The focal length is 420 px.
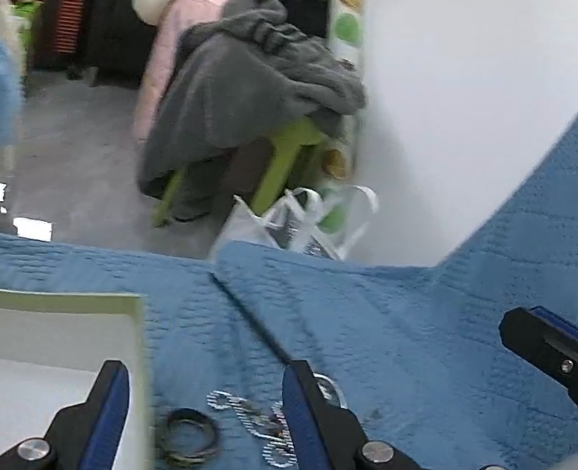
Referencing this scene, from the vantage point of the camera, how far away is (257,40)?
775mm

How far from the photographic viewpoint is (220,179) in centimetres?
106.5

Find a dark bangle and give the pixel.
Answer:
(187, 438)

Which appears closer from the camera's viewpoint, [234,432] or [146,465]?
[146,465]

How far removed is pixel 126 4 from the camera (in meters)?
1.228

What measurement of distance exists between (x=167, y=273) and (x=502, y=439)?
473 mm

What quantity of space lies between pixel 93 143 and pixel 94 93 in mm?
360

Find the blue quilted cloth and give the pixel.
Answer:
[380, 346]

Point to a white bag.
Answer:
(298, 224)

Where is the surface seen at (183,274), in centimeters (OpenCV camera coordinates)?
(-10.7, 4.0, 41.2)

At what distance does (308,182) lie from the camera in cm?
103.5

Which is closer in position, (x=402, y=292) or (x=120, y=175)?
(x=402, y=292)

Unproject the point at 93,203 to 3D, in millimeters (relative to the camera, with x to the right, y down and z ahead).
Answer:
(-506, -88, 1010)

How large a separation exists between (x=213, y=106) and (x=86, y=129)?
67.8cm

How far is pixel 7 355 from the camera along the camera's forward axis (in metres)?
0.252

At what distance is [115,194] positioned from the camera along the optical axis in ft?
3.500

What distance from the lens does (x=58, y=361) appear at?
270 mm

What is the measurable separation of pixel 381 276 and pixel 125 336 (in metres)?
0.406

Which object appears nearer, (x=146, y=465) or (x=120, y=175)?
(x=146, y=465)

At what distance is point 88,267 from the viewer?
367mm
